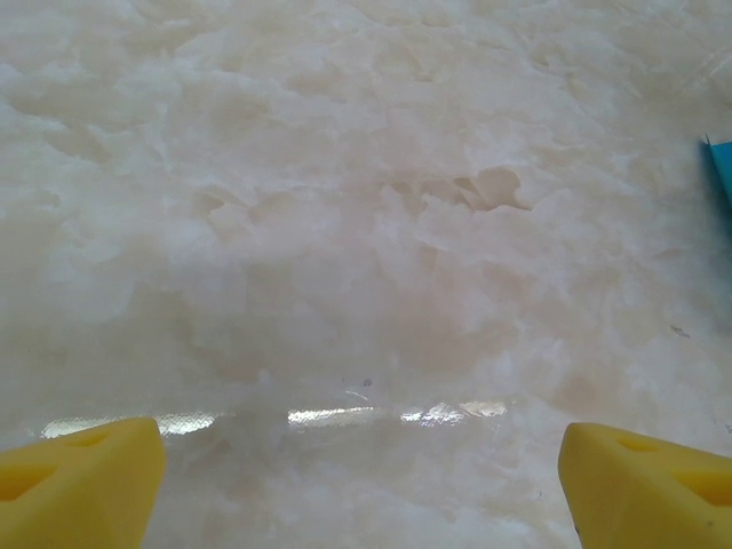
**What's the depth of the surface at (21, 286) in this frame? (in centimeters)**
18.0 centimeters

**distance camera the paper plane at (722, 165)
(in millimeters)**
279 millimeters

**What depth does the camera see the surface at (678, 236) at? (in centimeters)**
26.6 centimeters

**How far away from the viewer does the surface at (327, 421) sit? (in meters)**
0.190 meters

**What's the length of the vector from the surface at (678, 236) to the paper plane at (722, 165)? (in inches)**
2.4 inches

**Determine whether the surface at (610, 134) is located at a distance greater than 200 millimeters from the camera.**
yes

